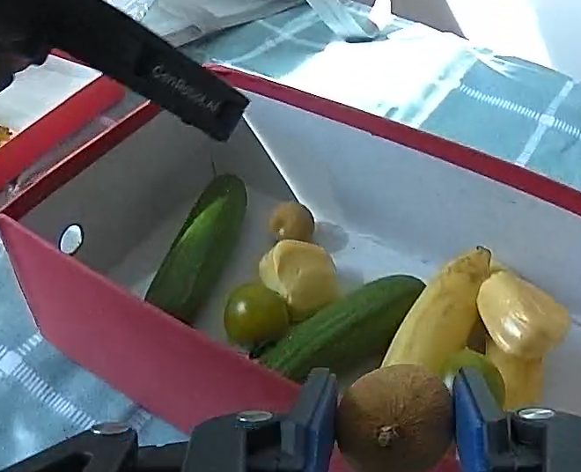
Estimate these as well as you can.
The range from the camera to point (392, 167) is 38 centimeters.
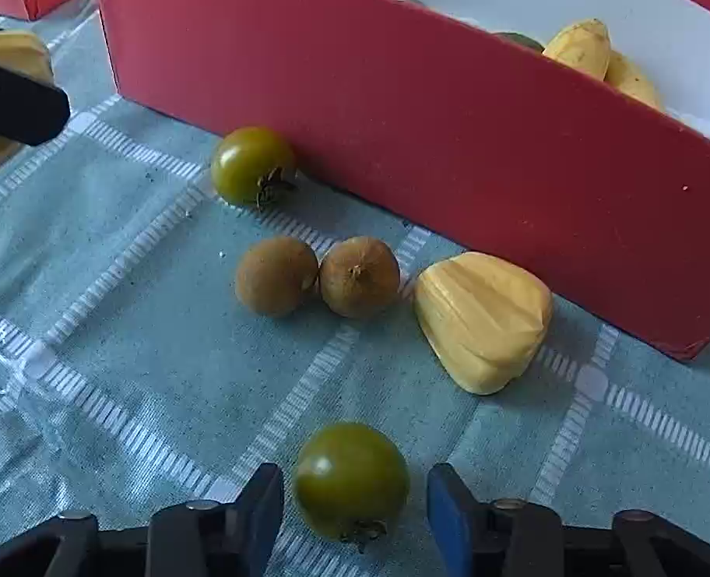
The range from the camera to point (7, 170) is 25 centimeters.
